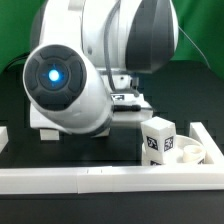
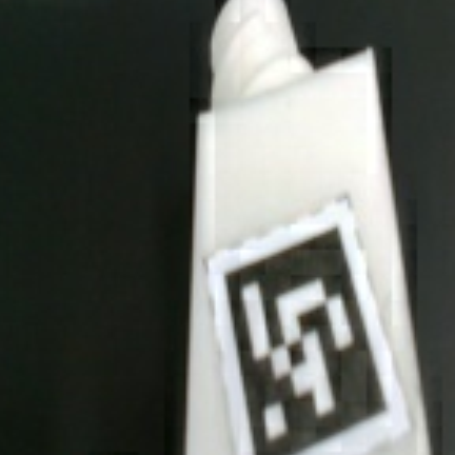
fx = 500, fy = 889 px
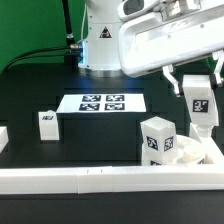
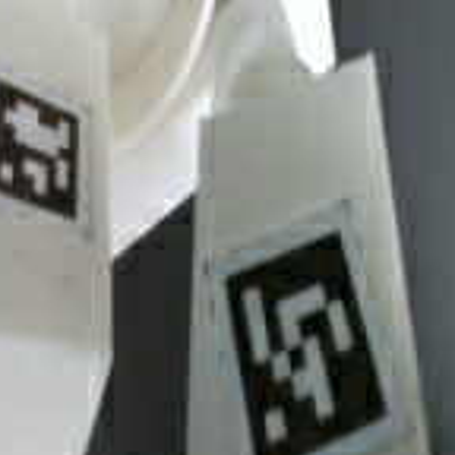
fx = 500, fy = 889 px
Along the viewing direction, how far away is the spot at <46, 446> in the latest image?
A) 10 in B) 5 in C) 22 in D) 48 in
B
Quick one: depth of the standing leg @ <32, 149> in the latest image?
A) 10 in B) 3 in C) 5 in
C
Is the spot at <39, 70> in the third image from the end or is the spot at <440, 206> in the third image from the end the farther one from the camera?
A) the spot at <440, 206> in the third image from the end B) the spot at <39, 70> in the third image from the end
B
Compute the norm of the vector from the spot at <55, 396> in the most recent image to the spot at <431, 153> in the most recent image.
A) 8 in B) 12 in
A
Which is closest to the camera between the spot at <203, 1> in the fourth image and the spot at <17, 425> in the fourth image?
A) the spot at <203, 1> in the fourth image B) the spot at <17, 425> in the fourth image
B
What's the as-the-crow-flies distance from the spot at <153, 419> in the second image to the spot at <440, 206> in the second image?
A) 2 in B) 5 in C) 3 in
C
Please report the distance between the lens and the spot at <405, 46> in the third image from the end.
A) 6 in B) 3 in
A
